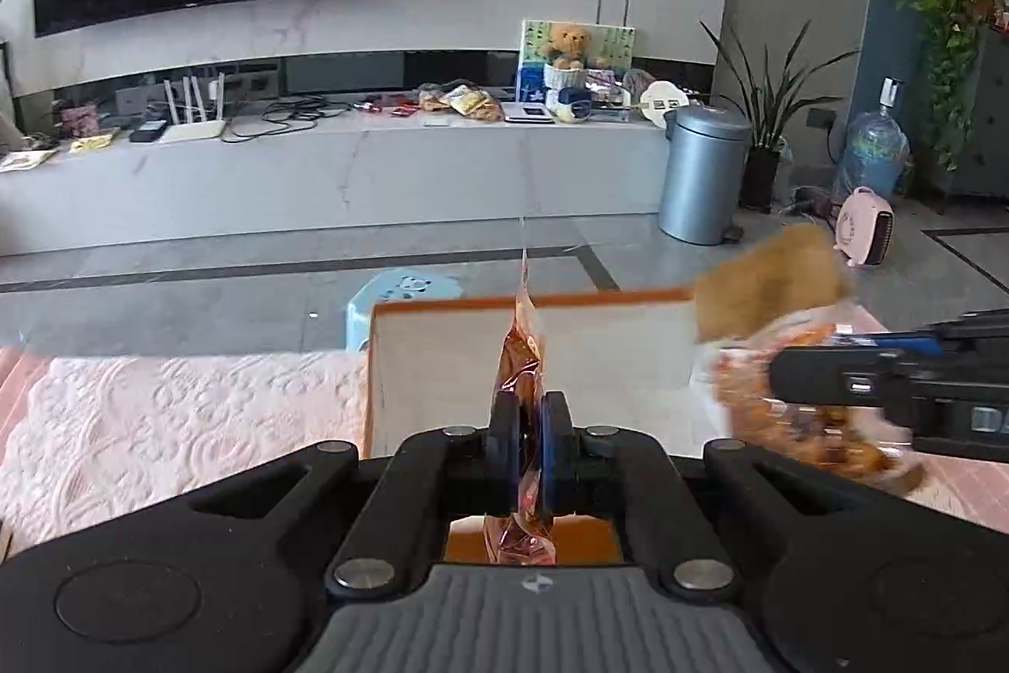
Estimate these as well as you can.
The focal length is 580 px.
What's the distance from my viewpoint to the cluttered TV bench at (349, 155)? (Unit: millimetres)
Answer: Its depth is about 1545 mm.
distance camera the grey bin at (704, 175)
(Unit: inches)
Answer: Depth: 64.4 in.
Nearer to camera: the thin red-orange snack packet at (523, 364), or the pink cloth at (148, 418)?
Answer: Closer: the thin red-orange snack packet
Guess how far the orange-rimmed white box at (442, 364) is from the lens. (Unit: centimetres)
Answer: About 45.9 cm.
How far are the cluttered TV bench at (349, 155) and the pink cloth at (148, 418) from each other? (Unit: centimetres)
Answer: Approximately 122.6 cm.
